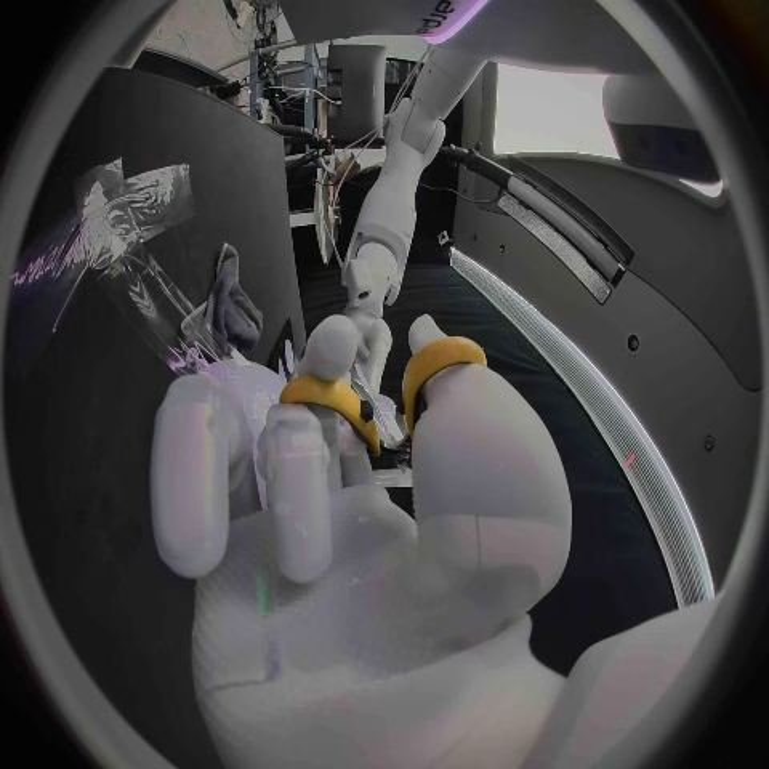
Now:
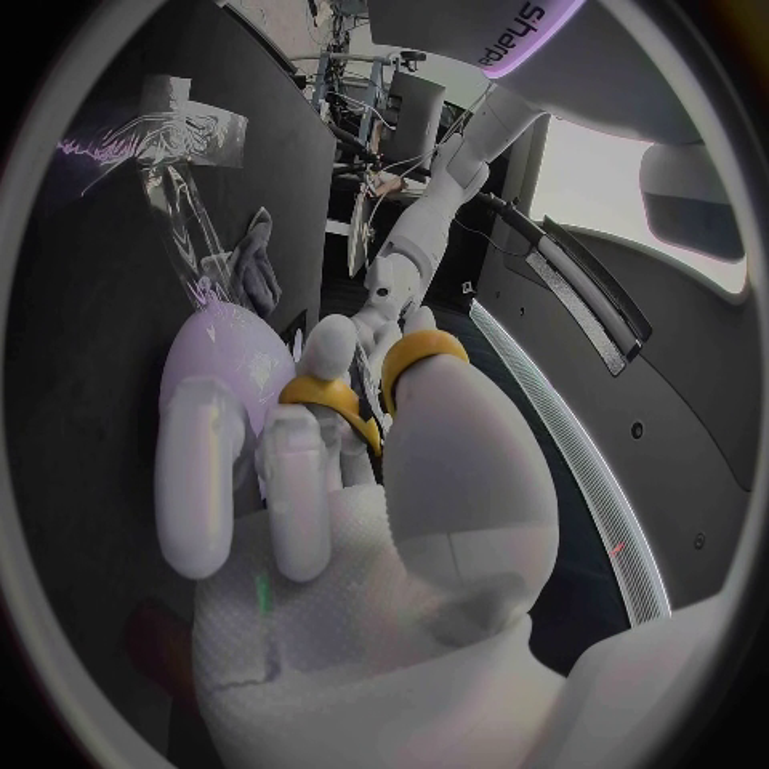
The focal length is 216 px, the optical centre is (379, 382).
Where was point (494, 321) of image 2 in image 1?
[475, 264]
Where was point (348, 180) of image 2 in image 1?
[303, 169]
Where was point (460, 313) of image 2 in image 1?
[440, 265]
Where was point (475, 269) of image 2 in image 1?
[448, 217]
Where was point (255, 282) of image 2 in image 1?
[236, 321]
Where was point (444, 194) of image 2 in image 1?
[404, 165]
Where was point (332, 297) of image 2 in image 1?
[311, 288]
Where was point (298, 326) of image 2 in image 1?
[286, 336]
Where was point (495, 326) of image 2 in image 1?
[477, 269]
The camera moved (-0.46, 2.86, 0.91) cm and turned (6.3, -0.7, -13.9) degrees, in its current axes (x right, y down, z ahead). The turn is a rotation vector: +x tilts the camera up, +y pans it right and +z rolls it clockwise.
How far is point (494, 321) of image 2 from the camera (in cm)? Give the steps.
Same point in image 1: (475, 264)
Lens distortion: too large to triangulate
Depth ≈ 231.3 cm
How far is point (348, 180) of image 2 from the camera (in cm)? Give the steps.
Same point in image 1: (303, 169)
Lens distortion: too large to triangulate
Depth ≈ 143.5 cm
